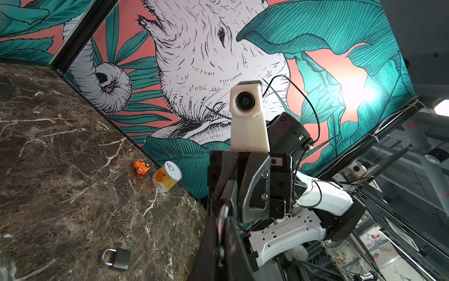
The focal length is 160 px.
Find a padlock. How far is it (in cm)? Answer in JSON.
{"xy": [119, 264], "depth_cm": 29.4}
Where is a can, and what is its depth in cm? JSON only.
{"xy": [167, 176], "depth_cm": 50.5}
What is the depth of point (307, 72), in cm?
59.3
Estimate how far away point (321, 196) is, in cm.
34.4
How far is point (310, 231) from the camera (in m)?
0.39
